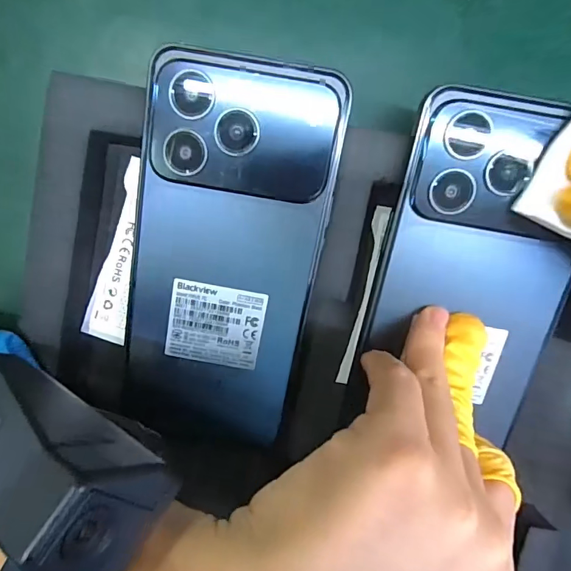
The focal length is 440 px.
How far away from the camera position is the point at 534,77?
211mm

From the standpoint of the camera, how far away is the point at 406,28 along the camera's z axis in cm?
20.5

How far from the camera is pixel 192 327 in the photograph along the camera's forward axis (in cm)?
18.5

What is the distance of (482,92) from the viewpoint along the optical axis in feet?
0.537

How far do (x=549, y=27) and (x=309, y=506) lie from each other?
8.94 inches

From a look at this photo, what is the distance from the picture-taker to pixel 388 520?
0.107 meters

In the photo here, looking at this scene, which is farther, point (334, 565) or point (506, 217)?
point (506, 217)

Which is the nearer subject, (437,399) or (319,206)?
(437,399)

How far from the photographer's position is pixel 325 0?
0.202 metres

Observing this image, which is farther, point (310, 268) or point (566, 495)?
point (566, 495)

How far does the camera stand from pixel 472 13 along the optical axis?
0.673 feet

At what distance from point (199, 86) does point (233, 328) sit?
95 mm

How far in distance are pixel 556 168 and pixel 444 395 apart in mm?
91

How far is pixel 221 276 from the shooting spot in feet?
0.588

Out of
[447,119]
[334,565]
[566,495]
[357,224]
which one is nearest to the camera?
[334,565]

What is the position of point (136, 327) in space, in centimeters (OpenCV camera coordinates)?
(-6.5, 1.8, 18.4)

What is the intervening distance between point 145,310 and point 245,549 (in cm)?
10.5

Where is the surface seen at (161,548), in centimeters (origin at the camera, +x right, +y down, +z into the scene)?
(-3.2, 6.7, 10.8)

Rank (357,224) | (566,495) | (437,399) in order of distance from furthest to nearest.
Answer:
(566,495)
(357,224)
(437,399)

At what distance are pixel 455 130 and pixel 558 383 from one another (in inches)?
5.22

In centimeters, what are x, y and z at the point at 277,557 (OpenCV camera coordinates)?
(-0.2, 6.6, 10.4)

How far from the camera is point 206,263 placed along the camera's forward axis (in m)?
0.178

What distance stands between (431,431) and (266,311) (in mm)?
80
